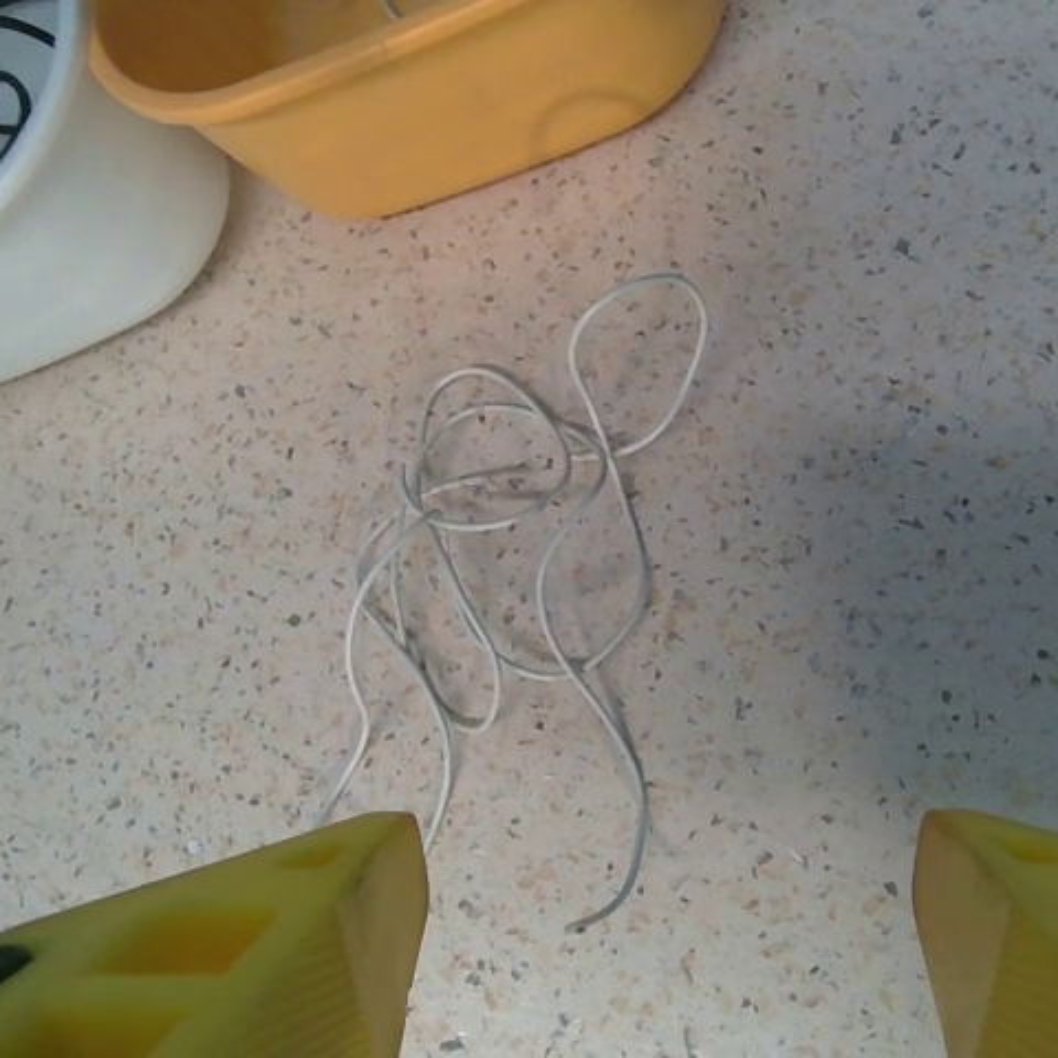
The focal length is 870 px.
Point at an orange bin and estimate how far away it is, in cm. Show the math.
Location: (366, 111)
Edges: (135, 109), (657, 109)
Size in the image = 657 - 135 = 522 px
Physical size ~ 12.3 cm
Distance from the camera = focal length * physical size / size in the image = 870 * 12.3 / 522 = 20.5 cm
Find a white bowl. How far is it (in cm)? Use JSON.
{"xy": [91, 225], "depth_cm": 22.1}
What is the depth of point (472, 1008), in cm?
19.0
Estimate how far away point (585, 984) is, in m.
0.185
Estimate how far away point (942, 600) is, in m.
0.184
